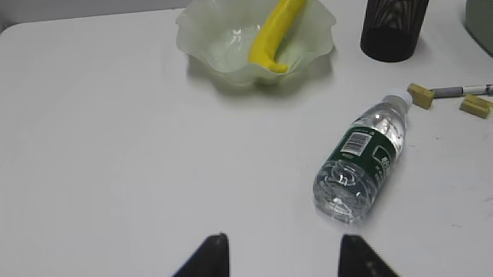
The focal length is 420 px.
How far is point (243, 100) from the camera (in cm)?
53.6
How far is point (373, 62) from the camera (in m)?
0.588
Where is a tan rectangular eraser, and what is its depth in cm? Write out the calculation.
Pixel: (422, 97)
Edge pixels: (408, 91), (431, 101)
Span in the image = √((431 - 408)² + (101 - 91)²) = 25 px
True span ≈ 3.0 cm
Distance = focal length · true span / span in the image = 420 · 3.0 / 25 = 50.4 cm
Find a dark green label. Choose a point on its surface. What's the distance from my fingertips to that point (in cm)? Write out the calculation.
Where the fingertips would meet: pixel (283, 275), depth ≈ 12.0 cm
Dark green label: pixel (363, 146), depth ≈ 40.3 cm
Forward = object depth - fingertip depth = 40.3 - 12.0 = 28.3 cm
Right of the fingertips ≈ 8.4 cm
Down from the fingertips ≈ -4.0 cm
Distance = √(forward² + right² + down²) = √(28.3² + 8.4² + (-4.0)²) = 29.8 cm
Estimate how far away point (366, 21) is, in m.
0.577
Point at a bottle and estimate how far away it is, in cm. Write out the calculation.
Pixel: (354, 172)
Edge pixels: (341, 139), (390, 166)
Span in the image = √((390 - 341)² + (166 - 139)²) = 56 px
True span ≈ 5.4 cm
Distance = focal length · true span / span in the image = 420 · 5.4 / 56 = 40.5 cm
